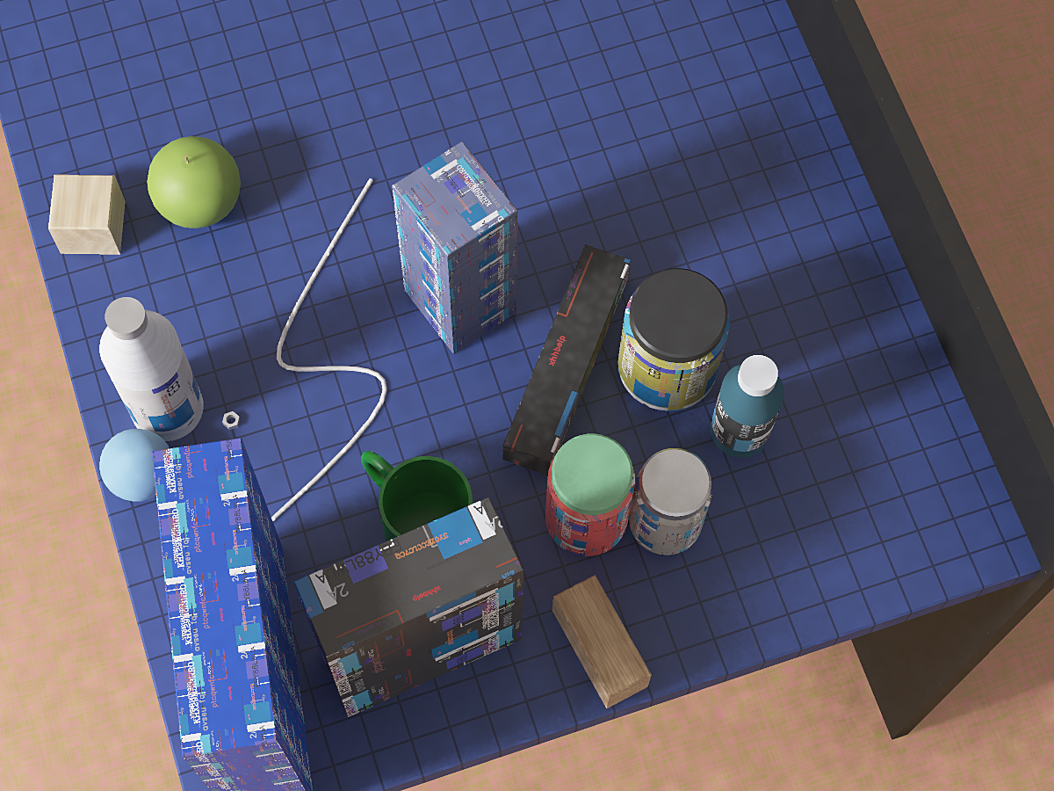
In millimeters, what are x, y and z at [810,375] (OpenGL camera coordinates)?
(242, 17, -1638)

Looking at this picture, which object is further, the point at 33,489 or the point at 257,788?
the point at 33,489

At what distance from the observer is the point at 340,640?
4.400ft

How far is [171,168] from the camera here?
1623 millimetres

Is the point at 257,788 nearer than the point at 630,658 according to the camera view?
Yes

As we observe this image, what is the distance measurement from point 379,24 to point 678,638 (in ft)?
2.072

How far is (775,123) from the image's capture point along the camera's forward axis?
1.727m

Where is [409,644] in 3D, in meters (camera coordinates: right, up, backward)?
(-0.086, -0.183, -1.408)

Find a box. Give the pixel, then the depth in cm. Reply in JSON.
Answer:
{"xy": [229, 622], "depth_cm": 128.3}

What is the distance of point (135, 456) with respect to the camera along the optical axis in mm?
1542

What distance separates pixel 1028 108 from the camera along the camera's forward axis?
8.224ft

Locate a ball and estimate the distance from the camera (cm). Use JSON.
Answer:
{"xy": [131, 464], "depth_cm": 154.1}

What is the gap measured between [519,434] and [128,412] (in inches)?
12.77

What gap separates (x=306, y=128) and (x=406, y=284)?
0.189 meters

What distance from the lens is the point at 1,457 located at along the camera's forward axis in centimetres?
231.6

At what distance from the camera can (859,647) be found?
222.0cm

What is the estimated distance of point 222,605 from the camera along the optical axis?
1.287 m

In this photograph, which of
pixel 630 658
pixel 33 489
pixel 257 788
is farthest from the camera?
pixel 33 489

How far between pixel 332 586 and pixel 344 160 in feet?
1.622
